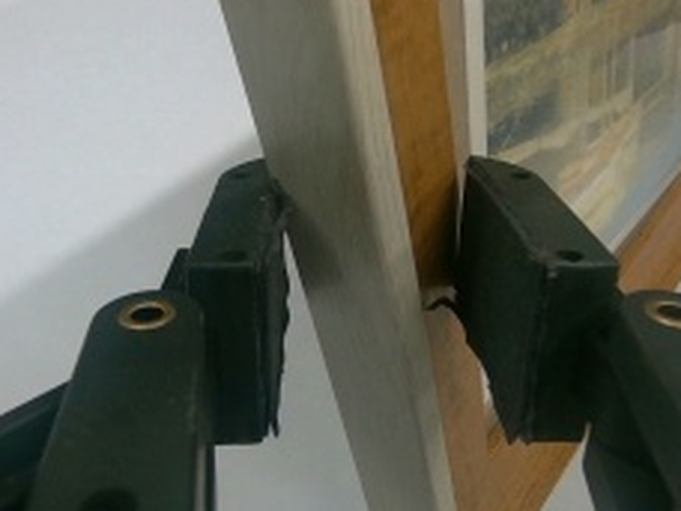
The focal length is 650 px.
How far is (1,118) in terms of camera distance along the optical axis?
26.6 centimetres

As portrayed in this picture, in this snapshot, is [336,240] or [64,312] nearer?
[336,240]

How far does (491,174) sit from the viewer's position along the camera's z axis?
9.6 cm

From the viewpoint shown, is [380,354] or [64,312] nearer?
[380,354]

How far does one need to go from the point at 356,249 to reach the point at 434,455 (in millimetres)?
36

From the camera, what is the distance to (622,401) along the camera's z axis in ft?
0.24

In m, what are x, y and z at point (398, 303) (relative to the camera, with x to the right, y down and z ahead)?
(0.008, 0.007, 0.091)

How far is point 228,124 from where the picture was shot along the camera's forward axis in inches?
10.76

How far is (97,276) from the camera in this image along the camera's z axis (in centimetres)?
21.1

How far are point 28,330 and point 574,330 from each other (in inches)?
6.65

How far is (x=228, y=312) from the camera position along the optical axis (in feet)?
0.26

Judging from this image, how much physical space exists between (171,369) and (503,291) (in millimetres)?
44

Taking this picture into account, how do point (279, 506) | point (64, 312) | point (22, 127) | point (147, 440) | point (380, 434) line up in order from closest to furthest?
point (147, 440) < point (380, 434) < point (279, 506) < point (64, 312) < point (22, 127)

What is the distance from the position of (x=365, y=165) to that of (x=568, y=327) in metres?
0.03

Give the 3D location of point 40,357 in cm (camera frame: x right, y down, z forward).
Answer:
(-8.8, 3.0, 18.8)

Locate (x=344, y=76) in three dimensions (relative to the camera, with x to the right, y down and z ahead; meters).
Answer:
(0.000, -0.021, 0.077)

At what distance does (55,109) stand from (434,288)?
0.755ft

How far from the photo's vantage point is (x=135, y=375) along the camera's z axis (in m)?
0.07

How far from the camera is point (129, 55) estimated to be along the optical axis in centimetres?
30.6

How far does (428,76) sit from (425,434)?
0.05m

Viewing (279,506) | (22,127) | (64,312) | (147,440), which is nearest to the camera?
(147,440)

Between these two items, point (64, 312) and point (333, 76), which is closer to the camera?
point (333, 76)

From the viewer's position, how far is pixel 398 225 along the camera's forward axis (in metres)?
0.09
